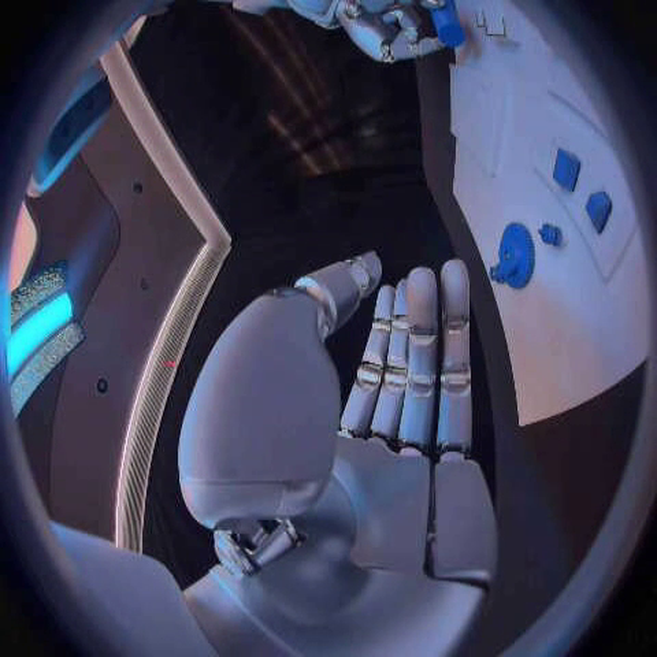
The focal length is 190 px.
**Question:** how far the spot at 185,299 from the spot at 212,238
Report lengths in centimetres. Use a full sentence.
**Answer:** A straight line from the spot at 185,299 to the spot at 212,238 would be 52.0 centimeters long.

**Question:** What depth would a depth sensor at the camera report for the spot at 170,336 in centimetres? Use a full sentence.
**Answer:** Relative to the camera, the spot at 170,336 sits at a depth of 113.9 centimeters.

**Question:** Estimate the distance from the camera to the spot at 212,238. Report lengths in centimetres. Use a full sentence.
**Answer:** The camera sees the spot at 212,238 at a depth of 142.9 centimeters.

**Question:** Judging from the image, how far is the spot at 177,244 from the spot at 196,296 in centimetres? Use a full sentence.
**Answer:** A straight line from the spot at 177,244 to the spot at 196,296 would be 41.1 centimeters long.

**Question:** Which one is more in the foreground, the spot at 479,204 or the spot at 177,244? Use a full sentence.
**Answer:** Comparing how far the spot at 479,204 and the spot at 177,244 are from the camera, the nearer is the spot at 479,204.

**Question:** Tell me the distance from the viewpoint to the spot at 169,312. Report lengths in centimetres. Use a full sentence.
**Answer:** The scene depth at the spot at 169,312 is 114.4 centimeters.

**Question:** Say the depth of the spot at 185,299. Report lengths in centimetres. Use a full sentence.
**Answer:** In camera coordinates, the spot at 185,299 has a depth of 123.6 centimeters.

